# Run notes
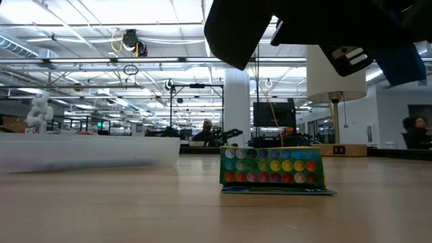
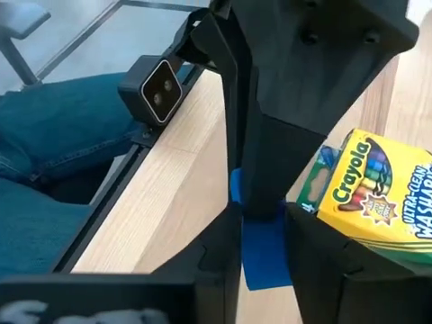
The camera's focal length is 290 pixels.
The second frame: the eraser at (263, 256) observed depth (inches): 4.2
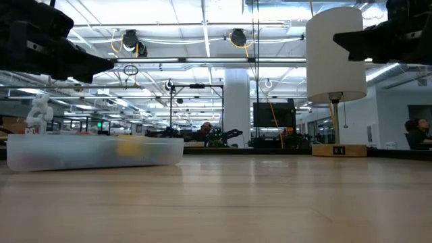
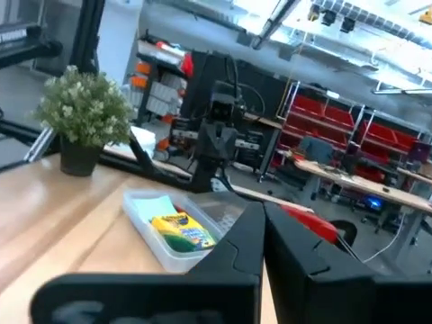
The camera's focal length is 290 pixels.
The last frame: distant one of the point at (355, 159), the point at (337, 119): point at (337, 119)
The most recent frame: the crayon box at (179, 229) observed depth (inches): 18.0
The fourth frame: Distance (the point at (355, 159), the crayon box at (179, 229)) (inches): 116.5
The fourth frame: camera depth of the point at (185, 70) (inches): 117.4
